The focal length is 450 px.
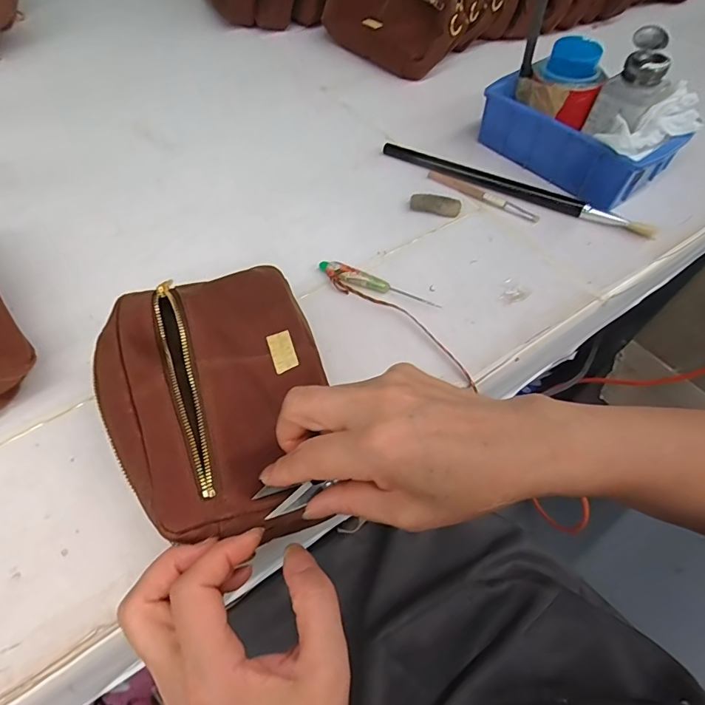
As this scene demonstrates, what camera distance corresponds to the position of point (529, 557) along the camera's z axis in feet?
1.526

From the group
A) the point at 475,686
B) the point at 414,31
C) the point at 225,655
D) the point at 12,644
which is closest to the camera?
the point at 225,655

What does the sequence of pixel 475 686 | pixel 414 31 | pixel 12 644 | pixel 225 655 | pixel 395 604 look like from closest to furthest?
pixel 225 655 → pixel 12 644 → pixel 475 686 → pixel 395 604 → pixel 414 31

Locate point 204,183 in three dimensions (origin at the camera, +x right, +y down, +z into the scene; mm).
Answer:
(-163, -186, 499)

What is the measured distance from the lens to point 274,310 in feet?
1.017

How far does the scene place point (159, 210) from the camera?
47.3 cm

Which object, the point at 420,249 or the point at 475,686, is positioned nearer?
the point at 475,686

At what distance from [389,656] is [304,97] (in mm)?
661

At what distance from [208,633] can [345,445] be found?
101 millimetres

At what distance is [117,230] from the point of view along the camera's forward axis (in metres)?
0.455

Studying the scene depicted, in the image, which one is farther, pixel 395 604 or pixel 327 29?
pixel 327 29

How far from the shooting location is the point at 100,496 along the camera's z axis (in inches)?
11.86

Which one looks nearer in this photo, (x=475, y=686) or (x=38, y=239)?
(x=475, y=686)

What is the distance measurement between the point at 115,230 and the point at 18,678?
36.9cm

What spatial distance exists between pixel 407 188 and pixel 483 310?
7.42 inches

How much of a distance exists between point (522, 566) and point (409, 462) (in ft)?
1.114

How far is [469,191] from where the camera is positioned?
1.643 ft

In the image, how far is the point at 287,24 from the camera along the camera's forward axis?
2.403 feet

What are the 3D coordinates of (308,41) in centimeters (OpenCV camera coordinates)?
(-7.0, -49.7, 72.4)

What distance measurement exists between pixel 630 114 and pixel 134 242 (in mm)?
530

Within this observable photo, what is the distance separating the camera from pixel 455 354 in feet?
1.202

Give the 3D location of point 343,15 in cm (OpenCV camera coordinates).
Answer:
(-1.4, -50.6, 68.1)

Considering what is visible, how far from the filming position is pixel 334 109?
59.9 centimetres
